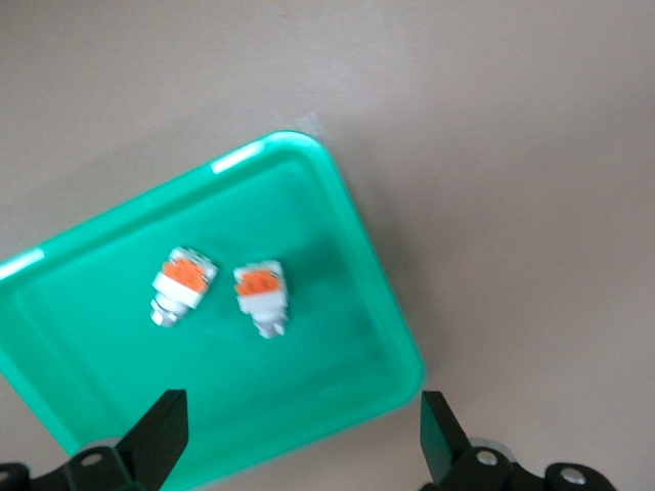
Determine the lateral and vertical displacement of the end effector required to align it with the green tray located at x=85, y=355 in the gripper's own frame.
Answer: You'd move 21.5 centimeters left and 5.2 centimeters down.
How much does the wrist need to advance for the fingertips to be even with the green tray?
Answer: 19.3 centimeters or so.
